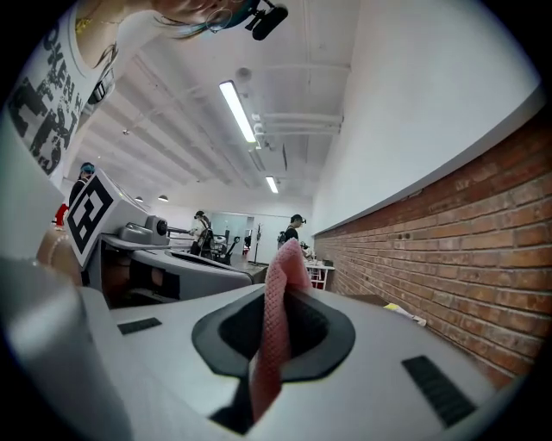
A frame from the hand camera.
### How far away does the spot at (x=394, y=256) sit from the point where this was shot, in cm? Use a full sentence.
The spot at (x=394, y=256) appears at a camera distance of 67.7 cm.

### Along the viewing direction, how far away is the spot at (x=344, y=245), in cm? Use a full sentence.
From the viewpoint of this photo, the spot at (x=344, y=245) is 169.8 cm away.

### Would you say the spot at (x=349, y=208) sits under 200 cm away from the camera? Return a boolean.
True

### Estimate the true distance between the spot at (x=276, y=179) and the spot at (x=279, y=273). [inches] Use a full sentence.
The distance separating the spot at (x=276, y=179) and the spot at (x=279, y=273) is roughly 162.2 in.

